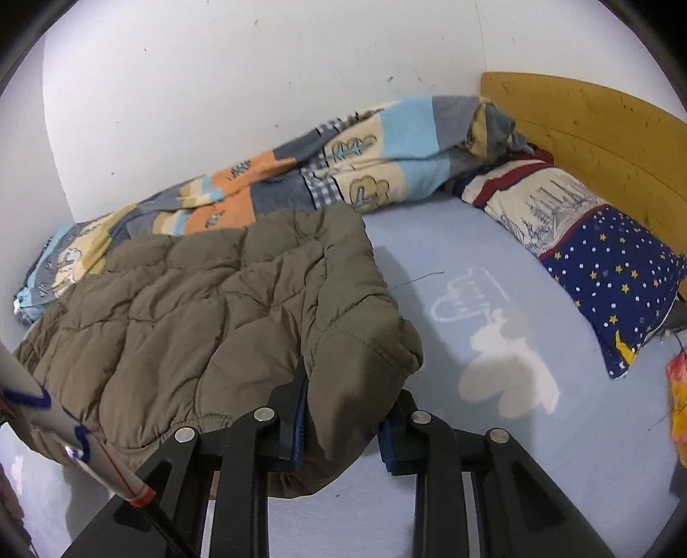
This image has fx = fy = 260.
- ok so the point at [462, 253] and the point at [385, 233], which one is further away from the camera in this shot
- the point at [385, 233]
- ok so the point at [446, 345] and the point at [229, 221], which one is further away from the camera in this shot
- the point at [229, 221]
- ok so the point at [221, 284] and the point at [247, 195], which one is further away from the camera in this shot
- the point at [247, 195]
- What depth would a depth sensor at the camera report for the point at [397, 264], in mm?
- 392 millimeters
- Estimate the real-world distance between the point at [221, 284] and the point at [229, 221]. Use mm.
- 326 millimeters
